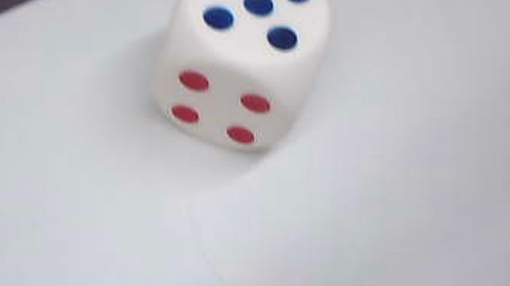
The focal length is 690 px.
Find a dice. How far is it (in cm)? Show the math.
Location: (248, 28)
Opposite edges: (170, 22), (314, 73)
Size in the image = sqrt((314 - 170)^2 + (73 - 22)^2) = 153 px
True size ≈ 7.8 cm
Depth = focal length * true size / size in the image = 690 * 7.8 / 153 = 35.2 cm
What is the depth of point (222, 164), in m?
0.406
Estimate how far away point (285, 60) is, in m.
0.344
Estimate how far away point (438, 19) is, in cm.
49.2
